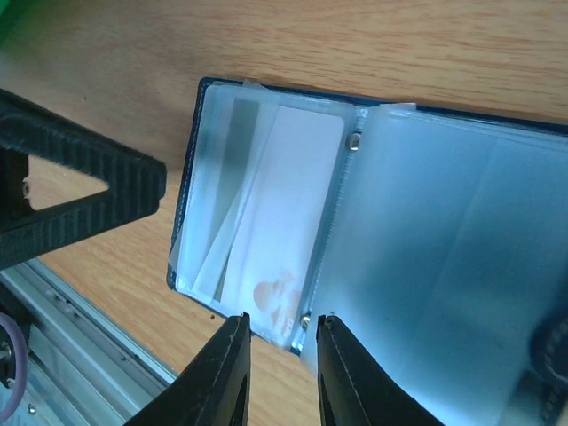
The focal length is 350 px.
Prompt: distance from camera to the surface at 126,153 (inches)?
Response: 4.1 in

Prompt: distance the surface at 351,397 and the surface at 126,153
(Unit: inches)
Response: 3.5 in

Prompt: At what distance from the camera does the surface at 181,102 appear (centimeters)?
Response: 17.1 cm

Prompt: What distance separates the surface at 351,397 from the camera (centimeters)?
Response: 6.0 cm

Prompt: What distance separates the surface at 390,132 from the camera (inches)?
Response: 4.3 in

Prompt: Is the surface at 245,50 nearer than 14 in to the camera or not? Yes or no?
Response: yes

